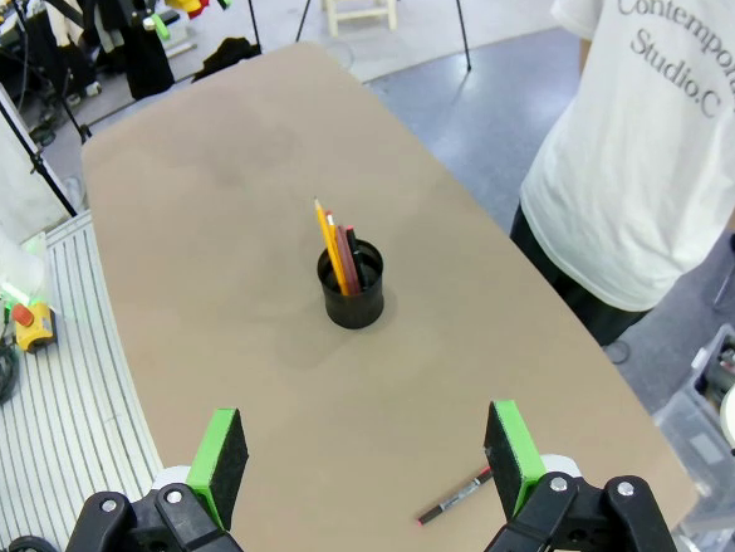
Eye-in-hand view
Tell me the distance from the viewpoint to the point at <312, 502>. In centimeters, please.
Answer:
50.5
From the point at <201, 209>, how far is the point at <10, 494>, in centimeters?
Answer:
67.9
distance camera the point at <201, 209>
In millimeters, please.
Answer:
745
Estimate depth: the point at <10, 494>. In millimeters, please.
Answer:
607
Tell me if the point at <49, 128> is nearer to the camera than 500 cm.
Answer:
yep
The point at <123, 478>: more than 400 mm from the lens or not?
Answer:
yep
